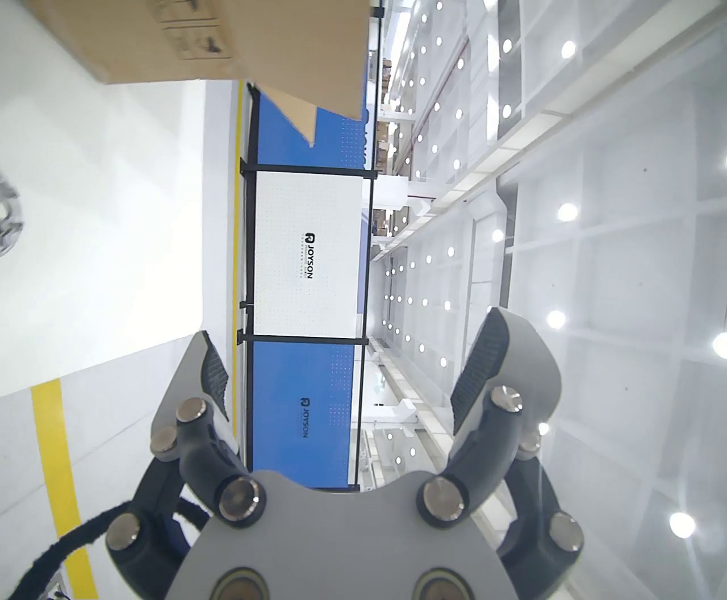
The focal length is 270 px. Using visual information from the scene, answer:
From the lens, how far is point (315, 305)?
239.7cm

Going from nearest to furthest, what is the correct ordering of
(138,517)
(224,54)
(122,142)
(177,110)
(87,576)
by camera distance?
(138,517)
(224,54)
(122,142)
(177,110)
(87,576)

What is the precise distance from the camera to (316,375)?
239.6 cm

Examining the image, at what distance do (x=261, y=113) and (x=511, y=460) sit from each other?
2.656 meters

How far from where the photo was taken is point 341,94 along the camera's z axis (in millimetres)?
230

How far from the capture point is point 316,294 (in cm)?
239.4

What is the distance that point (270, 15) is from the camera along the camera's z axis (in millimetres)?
180

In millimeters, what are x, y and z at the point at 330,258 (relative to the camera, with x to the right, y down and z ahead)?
(-227, -331, 2387)

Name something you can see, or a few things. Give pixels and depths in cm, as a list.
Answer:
- white panel (308, 255): 238.0 cm
- blue panel (303, 416): 239.2 cm

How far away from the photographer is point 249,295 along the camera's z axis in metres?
2.358

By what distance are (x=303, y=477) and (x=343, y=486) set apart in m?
0.361

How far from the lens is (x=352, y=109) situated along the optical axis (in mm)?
243

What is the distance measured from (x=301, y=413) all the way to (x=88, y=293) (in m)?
2.356

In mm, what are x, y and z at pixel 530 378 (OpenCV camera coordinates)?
(51, 23, 78)

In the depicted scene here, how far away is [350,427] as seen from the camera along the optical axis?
7.872ft

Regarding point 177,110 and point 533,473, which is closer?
point 533,473

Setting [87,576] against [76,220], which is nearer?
[76,220]

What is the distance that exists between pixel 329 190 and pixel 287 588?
8.229 feet
